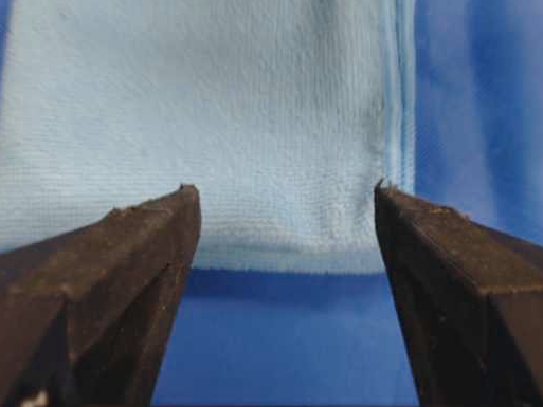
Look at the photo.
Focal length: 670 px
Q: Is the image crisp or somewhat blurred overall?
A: Somewhat blurred
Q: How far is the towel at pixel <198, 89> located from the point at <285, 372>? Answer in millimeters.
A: 95 mm
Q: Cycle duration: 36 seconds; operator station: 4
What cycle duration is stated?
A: The stated cycle duration is 36 seconds.
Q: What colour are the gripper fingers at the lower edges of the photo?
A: Dark brown
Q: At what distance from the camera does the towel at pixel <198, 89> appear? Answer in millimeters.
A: 224 mm
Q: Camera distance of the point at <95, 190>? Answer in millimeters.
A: 211 mm
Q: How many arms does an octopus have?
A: An octopus has eight arms.
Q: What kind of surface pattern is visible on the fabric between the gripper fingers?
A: Fine woven ridges
